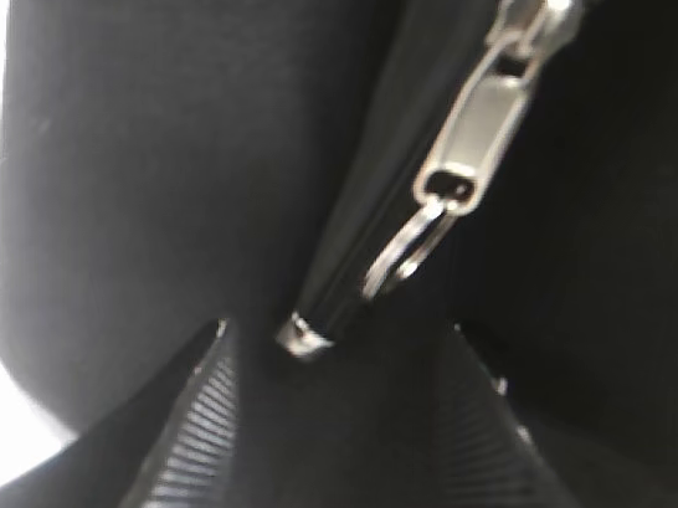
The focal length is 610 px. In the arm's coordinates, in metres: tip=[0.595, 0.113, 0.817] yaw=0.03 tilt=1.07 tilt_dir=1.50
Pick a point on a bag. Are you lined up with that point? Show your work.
Bag: pixel (468, 329)
Going straight down, the gripper lands at: (334, 379)
Gap right in the picture ≈ 0.021 m
Gap up in the picture ≈ 0.002 m
Picture right, in the arm's axes = (cos(yaw), sin(yaw)) = (cos(0.03), sin(0.03)) = (1.000, 0.030)
Picture up, in the arm's axes = (-sin(yaw), cos(yaw)) = (-0.030, 1.000)
Move = gap right × picture right + gap up × picture up = 0.021 × (1.000, 0.030) + 0.002 × (-0.030, 1.000) = (0.021, 0.003) m
Goal = tip + move = (0.595, 0.113) + (0.021, 0.003) = (0.616, 0.116) m
Distance to move = √(0.021² + 0.003²) = 0.021 m
Lined up (within 0.02 m)? 0.021 ≥ 0.02, so no
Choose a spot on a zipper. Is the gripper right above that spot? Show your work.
Zipper: pixel (371, 271)
Going straight down, the gripper lands at: (334, 379)
Gap right in the picture ≈ 0.000 m
Gap up in the picture ≈ 0.006 m
Picture right, in the arm's axes = (cos(yaw), sin(yaw)) = (cos(0.03), sin(0.03)) = (1.000, 0.030)
Picture up, in the arm's axes = (-sin(yaw), cos(yaw)) = (-0.030, 1.000)
Move = gap right × picture right + gap up × picture up = 0.000 × (1.000, 0.030) + 0.006 × (-0.030, 1.000) = (0.000, 0.006) m
Goal = tip + move = (0.595, 0.113) + (0.000, 0.006) = (0.595, 0.119) m
Distance to move = √(0.000² + 0.006²) = 0.006 m
Lined up (within 0.02 m)? 0.006 < 0.02, so yes
